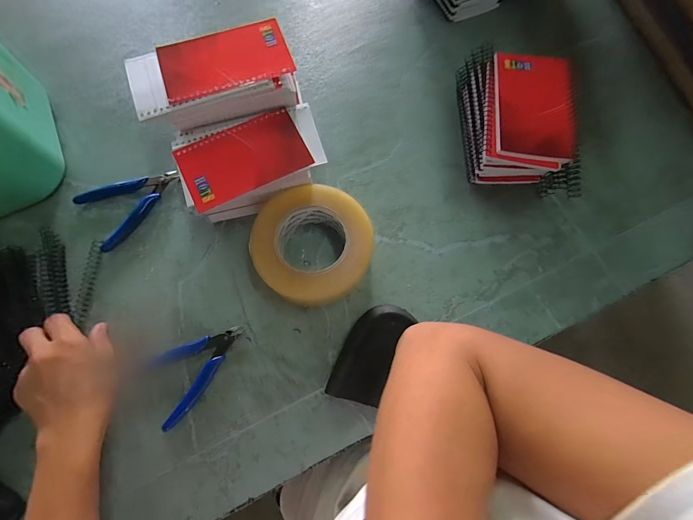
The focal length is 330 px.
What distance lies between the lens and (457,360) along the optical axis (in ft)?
0.61

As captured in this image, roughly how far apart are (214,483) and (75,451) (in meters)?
0.13

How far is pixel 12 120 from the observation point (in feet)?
1.17

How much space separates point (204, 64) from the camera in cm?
33.8

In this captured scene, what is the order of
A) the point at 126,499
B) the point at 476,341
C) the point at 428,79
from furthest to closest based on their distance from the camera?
the point at 428,79 > the point at 126,499 > the point at 476,341

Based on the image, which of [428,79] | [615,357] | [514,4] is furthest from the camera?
[615,357]

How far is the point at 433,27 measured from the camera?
0.51 m

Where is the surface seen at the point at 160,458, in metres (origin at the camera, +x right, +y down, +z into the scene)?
(-0.194, 0.206, 0.340)

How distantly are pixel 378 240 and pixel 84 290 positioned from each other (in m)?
0.35

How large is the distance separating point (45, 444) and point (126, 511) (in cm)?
11.8

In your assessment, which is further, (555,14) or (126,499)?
(555,14)

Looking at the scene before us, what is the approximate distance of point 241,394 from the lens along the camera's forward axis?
1.167 feet

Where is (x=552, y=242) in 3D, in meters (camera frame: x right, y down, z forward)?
(0.253, -0.022, 0.401)

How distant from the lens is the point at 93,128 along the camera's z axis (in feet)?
1.45

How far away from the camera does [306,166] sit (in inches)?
13.64

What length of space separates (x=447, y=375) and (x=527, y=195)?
33.3 cm

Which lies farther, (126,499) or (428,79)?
(428,79)

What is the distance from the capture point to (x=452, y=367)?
18.2 centimetres

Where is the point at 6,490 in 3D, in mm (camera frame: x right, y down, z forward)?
(-337, 228, 324)

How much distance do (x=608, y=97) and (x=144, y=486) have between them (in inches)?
28.88

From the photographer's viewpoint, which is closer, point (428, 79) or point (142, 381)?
point (142, 381)

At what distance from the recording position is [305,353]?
368 millimetres

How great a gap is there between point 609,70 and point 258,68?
0.47m
